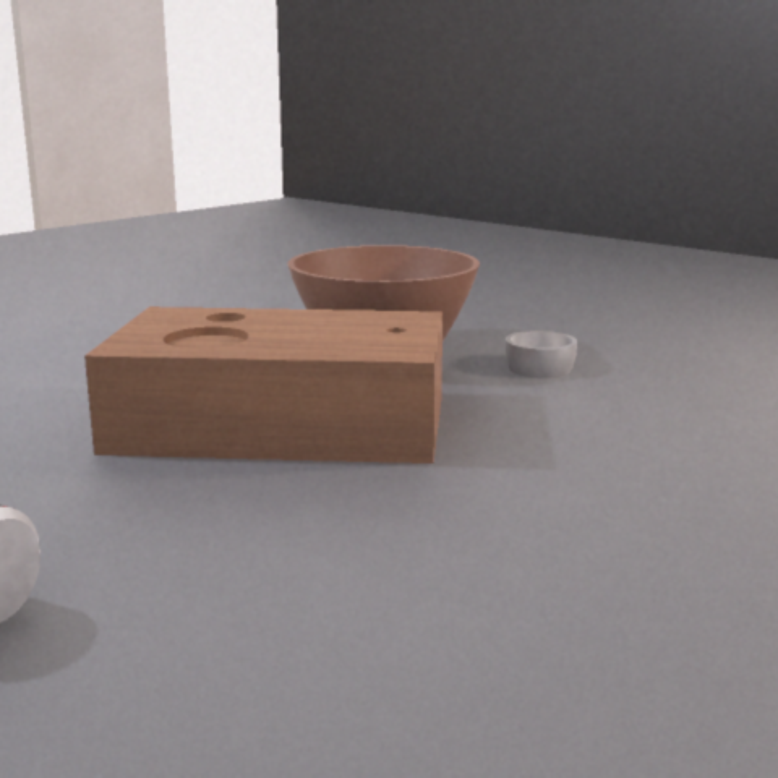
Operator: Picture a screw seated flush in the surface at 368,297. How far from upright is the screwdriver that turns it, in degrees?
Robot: 71
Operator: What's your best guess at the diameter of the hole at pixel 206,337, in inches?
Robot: 2.1
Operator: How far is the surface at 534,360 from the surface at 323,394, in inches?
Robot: 8.8
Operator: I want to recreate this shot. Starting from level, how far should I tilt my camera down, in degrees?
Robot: 18
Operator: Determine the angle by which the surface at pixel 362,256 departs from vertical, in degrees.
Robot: 17
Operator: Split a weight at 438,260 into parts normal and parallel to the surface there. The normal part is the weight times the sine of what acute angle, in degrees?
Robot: 17
